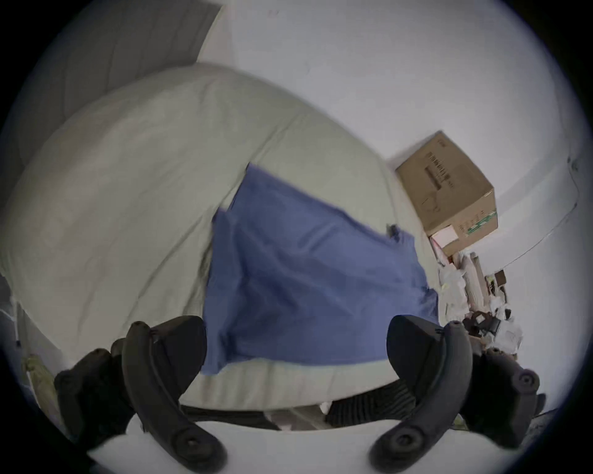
**Are the camera and the spot at (402, 293) more than 30 cm apart? Return a boolean.**
true

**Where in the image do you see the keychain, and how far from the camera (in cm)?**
keychain not found

**What is the depth value of the shirt at (305, 281) (cm)?**
24.6 cm

